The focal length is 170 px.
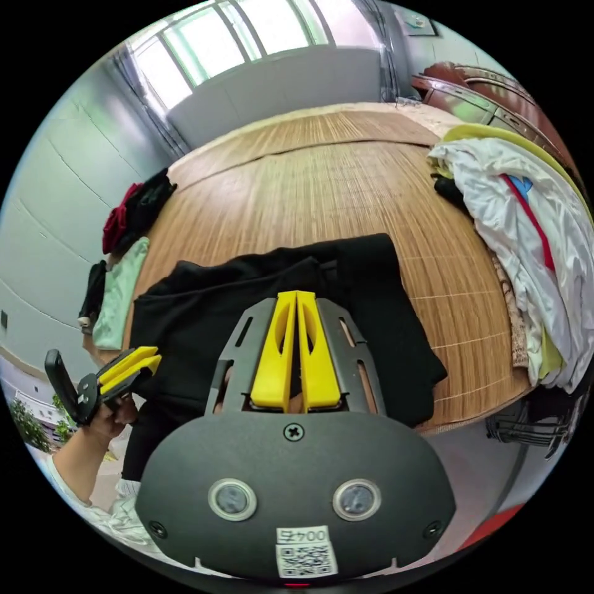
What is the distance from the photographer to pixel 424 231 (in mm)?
257

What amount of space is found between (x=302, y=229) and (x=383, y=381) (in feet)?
0.96

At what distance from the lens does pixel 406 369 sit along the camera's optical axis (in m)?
0.16

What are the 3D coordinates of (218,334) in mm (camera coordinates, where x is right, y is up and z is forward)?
(-120, -50, 246)

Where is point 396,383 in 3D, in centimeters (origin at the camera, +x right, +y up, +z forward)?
(11.2, -9.1, 16.1)

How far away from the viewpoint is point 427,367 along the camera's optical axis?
0.16m

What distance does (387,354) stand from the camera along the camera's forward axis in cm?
17.8

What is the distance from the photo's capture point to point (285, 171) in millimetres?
435

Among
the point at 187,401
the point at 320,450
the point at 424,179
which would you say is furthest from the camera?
the point at 424,179

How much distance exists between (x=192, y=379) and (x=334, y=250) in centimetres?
28.7

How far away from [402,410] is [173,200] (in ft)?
3.44

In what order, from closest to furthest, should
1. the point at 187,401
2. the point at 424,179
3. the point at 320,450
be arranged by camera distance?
the point at 320,450 → the point at 187,401 → the point at 424,179

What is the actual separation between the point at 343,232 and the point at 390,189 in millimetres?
185

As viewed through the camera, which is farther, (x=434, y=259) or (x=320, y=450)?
(x=434, y=259)

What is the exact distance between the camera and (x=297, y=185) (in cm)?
39.0

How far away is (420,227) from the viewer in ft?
0.86

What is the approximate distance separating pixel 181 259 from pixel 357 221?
0.44 metres

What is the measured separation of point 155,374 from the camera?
0.24 meters

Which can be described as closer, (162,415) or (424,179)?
(162,415)

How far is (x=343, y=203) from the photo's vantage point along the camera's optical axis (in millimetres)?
328

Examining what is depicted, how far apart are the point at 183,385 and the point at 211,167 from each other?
93.7cm

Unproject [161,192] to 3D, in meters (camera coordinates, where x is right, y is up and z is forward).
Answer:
(-0.647, 0.522, 0.567)

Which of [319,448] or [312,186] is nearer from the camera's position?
[319,448]
